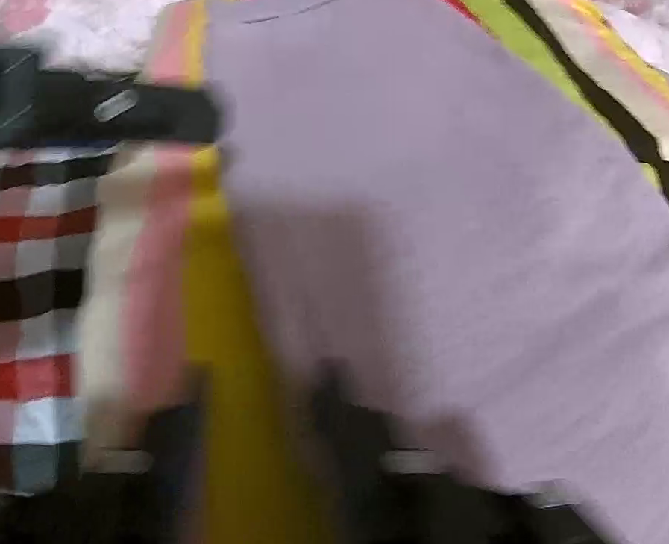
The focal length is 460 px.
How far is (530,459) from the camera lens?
0.376ft

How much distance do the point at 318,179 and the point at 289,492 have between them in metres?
0.12

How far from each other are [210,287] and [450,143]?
11.8 cm

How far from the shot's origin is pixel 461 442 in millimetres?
118

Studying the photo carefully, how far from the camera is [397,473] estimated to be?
7.9 centimetres

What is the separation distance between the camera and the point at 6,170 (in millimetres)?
470

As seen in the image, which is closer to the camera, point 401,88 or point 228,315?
point 228,315

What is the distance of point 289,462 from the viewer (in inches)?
4.63

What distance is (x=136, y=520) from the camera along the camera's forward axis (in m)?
0.07

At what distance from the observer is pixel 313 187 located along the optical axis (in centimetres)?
17.9

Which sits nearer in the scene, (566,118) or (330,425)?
(330,425)

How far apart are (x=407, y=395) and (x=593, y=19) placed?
0.44m

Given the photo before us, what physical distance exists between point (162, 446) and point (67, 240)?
0.41m

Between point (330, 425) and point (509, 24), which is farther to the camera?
point (509, 24)

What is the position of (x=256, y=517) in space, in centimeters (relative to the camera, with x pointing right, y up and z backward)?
(-1.8, -6.4, -10.7)

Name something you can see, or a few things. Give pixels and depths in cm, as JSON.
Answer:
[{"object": "pants", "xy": [446, 217], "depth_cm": 16.9}]

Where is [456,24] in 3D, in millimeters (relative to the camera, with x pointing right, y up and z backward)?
(79, 149, -246)

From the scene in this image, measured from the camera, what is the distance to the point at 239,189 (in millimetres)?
179
